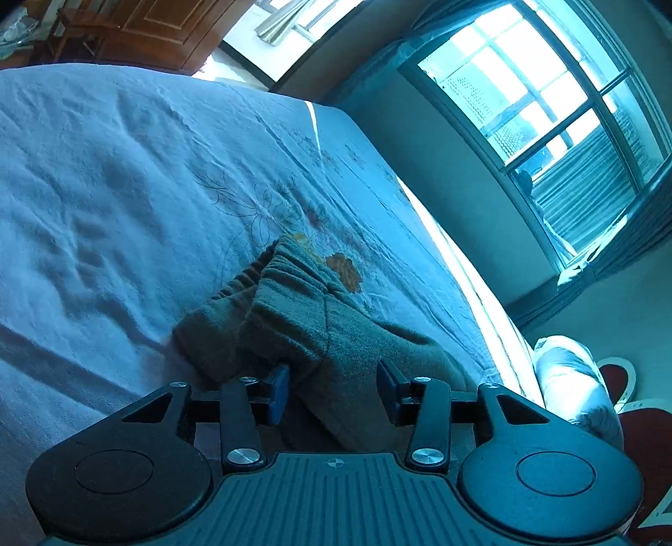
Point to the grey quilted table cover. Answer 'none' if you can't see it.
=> none
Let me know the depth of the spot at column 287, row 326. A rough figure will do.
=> The depth is 0.15 metres.
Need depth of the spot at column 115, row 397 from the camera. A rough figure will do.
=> The spot at column 115, row 397 sits about 0.12 metres away.
